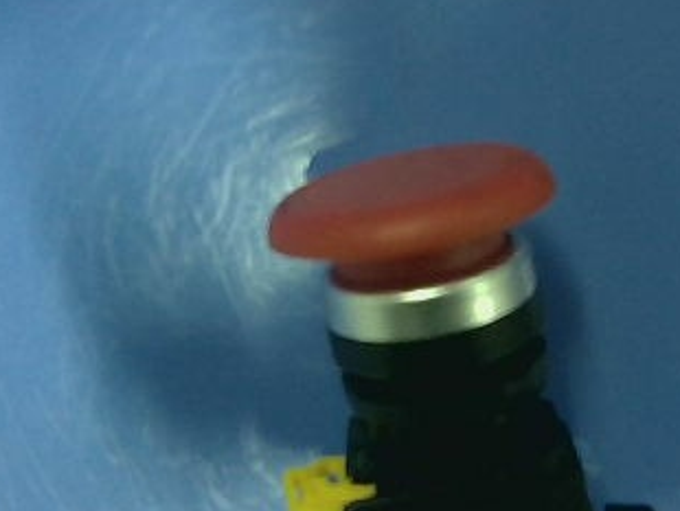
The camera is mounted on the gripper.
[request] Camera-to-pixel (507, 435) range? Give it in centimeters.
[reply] 14.2 cm.
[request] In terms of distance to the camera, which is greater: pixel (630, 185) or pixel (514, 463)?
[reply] Pixel (630, 185).
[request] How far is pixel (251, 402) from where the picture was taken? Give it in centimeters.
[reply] 17.7 cm.
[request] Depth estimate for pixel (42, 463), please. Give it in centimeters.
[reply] 18.2 cm.
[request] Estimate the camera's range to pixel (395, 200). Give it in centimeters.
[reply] 13.1 cm.
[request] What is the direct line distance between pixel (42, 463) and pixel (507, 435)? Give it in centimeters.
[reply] 8.5 cm.
